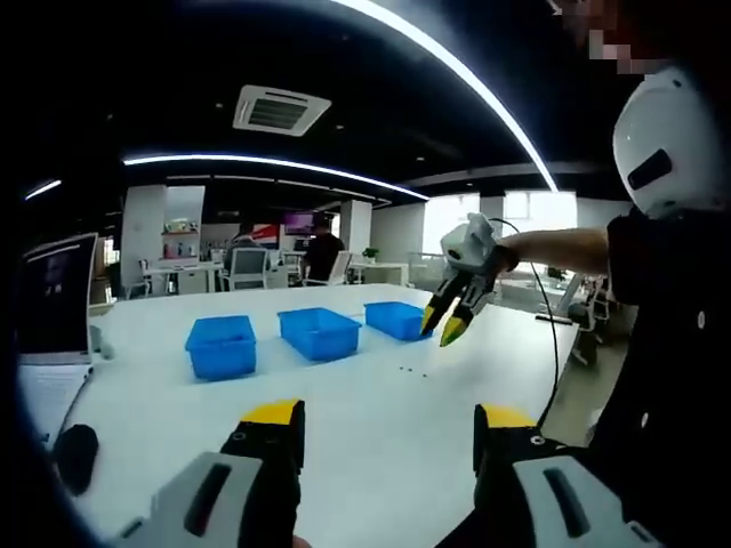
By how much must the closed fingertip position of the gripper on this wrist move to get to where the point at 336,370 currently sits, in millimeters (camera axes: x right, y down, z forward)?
(-65, 73, 236)

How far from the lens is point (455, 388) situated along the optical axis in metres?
0.322

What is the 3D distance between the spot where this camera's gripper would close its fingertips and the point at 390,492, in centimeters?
11.8

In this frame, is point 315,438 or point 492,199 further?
point 492,199

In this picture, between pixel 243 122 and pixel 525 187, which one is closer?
pixel 243 122

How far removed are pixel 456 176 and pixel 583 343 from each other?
3.302 meters

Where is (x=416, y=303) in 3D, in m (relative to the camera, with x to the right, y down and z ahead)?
(0.151, 0.046, 0.984)

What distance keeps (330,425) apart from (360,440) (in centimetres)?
3.9

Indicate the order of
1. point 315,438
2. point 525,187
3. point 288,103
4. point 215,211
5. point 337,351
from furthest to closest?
1. point 215,211
2. point 525,187
3. point 288,103
4. point 337,351
5. point 315,438

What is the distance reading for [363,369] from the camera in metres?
0.374

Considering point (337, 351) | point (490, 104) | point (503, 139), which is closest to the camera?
point (337, 351)

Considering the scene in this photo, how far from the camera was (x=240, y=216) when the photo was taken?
4.087 metres

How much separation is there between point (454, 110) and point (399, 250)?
3.161 m

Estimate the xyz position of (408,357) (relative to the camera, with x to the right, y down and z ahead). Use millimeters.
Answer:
(53, 123, 434)

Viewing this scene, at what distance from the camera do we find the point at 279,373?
325 millimetres

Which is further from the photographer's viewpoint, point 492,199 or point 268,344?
point 492,199

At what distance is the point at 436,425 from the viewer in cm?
23.8

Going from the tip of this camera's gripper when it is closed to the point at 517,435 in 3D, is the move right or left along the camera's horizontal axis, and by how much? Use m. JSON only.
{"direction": "right", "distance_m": 0.056}

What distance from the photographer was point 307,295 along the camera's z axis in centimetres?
98.7

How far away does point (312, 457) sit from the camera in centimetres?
18.1

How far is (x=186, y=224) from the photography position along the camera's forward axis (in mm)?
2737

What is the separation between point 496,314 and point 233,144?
12.017ft

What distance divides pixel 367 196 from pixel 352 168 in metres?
0.974

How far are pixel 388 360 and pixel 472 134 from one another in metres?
3.077

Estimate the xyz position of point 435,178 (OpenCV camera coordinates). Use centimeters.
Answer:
(102.9, -208.0, 399.7)

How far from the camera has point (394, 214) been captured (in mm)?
4899

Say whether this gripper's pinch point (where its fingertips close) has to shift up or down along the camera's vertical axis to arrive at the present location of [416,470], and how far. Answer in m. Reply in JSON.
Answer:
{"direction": "down", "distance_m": 0.112}
